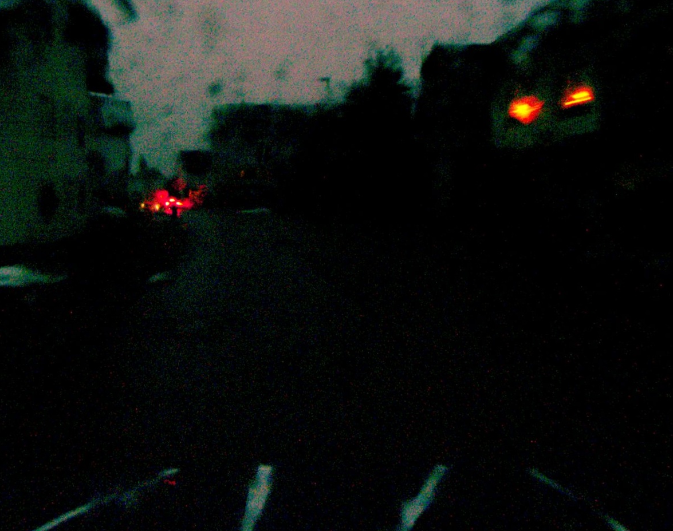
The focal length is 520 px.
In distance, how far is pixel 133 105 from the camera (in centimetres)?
3408

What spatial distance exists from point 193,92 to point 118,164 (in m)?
39.4

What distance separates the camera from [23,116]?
11.5 m

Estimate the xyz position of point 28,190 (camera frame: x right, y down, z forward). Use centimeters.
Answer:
(-775, -185, 1208)

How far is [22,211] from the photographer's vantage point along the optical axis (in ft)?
38.3

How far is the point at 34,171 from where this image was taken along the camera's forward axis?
12.5m

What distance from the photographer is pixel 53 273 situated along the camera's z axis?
36.7ft

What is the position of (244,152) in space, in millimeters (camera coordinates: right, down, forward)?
(-12435, -15038, 66990)

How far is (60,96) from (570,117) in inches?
598

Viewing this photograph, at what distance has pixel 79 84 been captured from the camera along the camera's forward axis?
17.7 meters

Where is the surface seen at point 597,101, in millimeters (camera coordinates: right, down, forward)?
(6569, -4249, 13981)

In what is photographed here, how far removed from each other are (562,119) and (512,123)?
3.25 m

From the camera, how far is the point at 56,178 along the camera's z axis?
14739mm

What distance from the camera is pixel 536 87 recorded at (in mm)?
17404

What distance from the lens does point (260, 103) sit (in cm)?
7028
